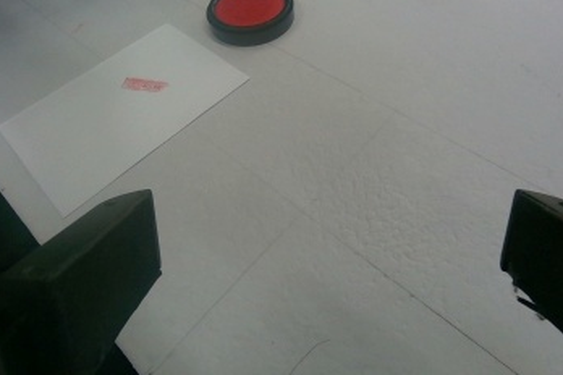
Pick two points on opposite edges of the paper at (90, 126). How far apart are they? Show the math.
Real span ~ 14.7 cm
Edge pixels: (30, 172), (201, 45)
Apparent span = sqrt((201 - 30)**2 + (172 - 45)**2) = 213 px
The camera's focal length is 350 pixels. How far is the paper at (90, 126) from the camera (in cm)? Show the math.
Depth = focal length * real span / apparent span = 350 * 14.7 / 213 = 24.2 cm
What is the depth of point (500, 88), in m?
0.226
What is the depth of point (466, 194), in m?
0.189
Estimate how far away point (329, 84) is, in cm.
23.9
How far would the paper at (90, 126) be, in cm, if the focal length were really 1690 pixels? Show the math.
Depth = focal length * real span / apparent span = 1690 * 14.7 / 213 = 116.6 cm
